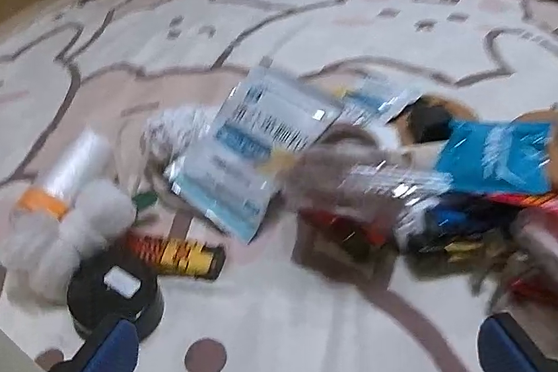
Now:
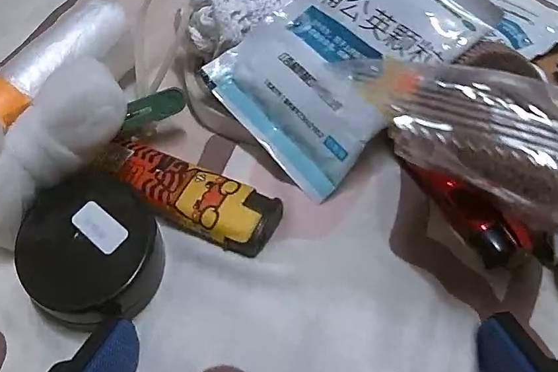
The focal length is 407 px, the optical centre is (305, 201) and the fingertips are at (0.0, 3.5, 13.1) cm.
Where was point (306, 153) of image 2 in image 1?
[235, 215]
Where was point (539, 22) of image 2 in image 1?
[398, 90]
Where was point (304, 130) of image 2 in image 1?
[231, 201]
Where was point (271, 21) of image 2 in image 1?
[203, 135]
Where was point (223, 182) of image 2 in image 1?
[187, 242]
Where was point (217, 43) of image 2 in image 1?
[171, 154]
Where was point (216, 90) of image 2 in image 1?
[174, 185]
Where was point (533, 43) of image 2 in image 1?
[389, 109]
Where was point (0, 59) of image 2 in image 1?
[8, 176]
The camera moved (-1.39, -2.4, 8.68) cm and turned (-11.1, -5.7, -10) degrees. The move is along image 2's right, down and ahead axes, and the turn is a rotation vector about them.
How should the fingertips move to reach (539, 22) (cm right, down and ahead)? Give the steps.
Match in image 1: (398, 90)
Lens distortion: too large to triangulate
Estimated depth ~ 18.9 cm
Right of the camera ~ 13.5 cm
Down from the camera ~ -10.3 cm
Offset = (right, down, depth) - fingertips = (13.5, -10.3, 18.9) - (0.0, 3.5, 13.1) = (13.5, -13.8, 5.8) cm
Between the fingers? no
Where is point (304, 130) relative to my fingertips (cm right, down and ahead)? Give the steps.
Match in image 1: (231, 201)
Lens distortion: small
With the camera's turn undone = (231, 201) rotated by (11.1, 5.7, 10) degrees = (279, 112)
Shift in x = 279 - 304 = -25 px
Pixels from centre = 279 - 305 = -26 px
Depth = (focal length * move right - pixels from centre * move ahead) / shift = (407 * (-1.39) - (-26) * 8.68) / (-25) = (-565.73 - (-225.68)) / (-25) = -340.05 / (-25) = 13.6 cm
Right of the camera = (x - centre x) * depth / focal length = (304 - 305) * 13.6 / 407 = 0.0 cm
Down from the camera = (y - centre y) * depth / focal length = (130 - 201) * 13.6 / 407 = -2.4 cm
Offset = (right, down, depth) - fingertips = (0.0, -2.4, 13.6) - (0.0, 3.5, 13.1) = (0.0, -5.9, 0.5) cm
Between the fingers? no
